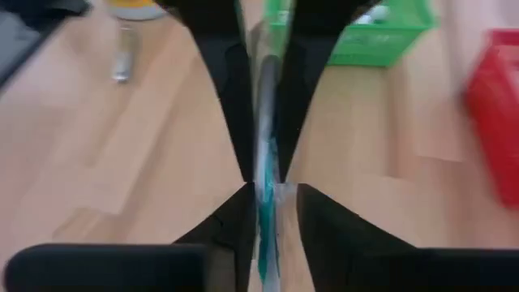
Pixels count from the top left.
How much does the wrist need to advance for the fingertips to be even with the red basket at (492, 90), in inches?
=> 4.7 inches
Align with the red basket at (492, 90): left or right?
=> right
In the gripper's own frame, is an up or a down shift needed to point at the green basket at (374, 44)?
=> up
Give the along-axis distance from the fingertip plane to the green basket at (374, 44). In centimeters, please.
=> 17.2 centimeters
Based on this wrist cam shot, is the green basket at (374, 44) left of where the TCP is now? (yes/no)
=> no
